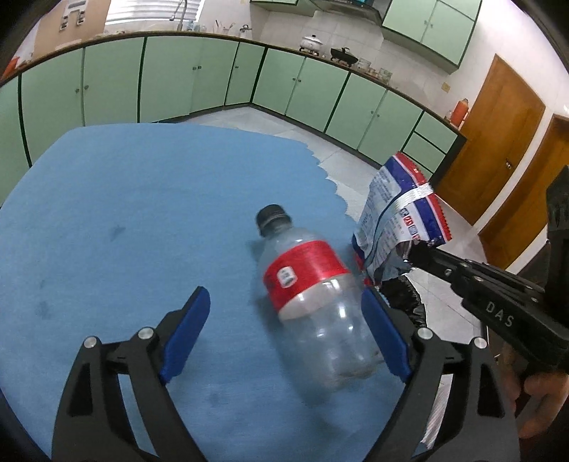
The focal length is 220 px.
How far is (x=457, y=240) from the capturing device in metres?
1.57

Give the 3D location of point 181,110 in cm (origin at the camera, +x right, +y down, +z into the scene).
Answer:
(-85.2, -99.0, 140.6)

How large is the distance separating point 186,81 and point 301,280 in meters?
1.81

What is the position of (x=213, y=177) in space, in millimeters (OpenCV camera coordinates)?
(-92, -71, 256)

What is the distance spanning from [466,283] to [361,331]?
6.7 cm

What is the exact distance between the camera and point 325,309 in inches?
4.77

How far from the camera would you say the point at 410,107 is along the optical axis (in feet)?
4.68

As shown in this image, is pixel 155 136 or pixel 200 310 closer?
pixel 200 310

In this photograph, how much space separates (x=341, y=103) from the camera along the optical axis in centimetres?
171.8

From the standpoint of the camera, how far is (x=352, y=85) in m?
1.57

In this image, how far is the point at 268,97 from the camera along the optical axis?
200.2 centimetres

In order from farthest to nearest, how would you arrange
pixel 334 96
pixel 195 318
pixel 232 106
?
pixel 232 106 > pixel 334 96 > pixel 195 318

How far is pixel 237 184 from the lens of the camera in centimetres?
25.8

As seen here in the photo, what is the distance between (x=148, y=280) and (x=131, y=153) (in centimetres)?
22.0

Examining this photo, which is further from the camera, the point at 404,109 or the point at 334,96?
the point at 334,96

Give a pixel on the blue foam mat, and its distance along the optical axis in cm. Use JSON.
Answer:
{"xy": [142, 213], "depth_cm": 18.7}

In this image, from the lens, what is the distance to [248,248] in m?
0.20

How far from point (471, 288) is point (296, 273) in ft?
0.34

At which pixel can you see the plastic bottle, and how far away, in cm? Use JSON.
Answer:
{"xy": [312, 302], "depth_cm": 12.3}
